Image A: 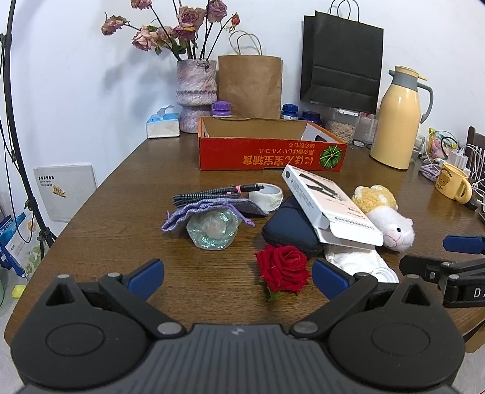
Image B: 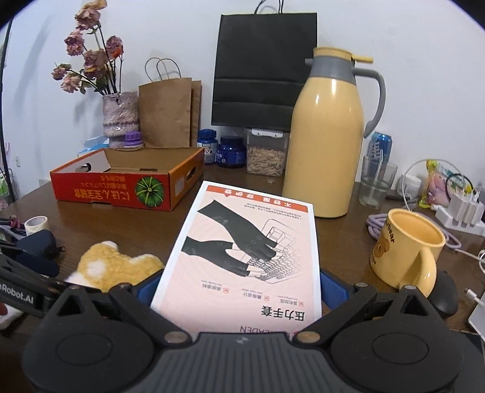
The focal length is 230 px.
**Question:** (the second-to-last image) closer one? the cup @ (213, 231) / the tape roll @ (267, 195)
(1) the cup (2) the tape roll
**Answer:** (1)

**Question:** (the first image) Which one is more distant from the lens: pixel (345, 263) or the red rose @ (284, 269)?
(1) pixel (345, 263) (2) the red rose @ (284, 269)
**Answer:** (1)

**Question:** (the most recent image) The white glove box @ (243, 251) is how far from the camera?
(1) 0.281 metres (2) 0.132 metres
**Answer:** (2)

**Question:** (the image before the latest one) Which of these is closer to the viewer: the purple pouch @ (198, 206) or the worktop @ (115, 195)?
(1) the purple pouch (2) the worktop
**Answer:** (1)

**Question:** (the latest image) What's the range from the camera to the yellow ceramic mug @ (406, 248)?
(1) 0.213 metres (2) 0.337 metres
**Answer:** (1)

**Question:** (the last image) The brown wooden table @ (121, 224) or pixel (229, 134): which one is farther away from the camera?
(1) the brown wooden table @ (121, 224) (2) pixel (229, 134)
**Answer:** (2)

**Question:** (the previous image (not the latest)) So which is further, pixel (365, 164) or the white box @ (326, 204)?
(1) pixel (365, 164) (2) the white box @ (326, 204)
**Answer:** (1)

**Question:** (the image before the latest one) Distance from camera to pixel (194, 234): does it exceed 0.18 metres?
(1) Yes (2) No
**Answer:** (1)

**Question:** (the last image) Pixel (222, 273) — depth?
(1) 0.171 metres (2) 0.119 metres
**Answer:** (2)

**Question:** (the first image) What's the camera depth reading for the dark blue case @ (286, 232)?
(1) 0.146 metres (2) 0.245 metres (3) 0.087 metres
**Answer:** (2)

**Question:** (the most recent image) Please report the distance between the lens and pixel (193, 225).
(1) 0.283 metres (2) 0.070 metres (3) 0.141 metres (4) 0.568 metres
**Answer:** (3)

